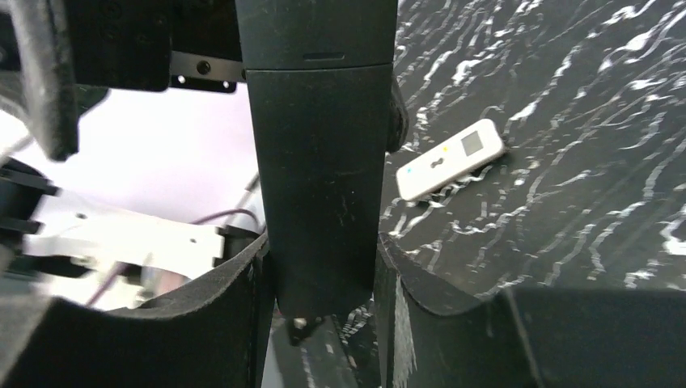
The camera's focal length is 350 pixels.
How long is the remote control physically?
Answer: Roughly 13.3 centimetres at its longest.
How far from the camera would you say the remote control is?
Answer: About 38.8 centimetres from the camera.
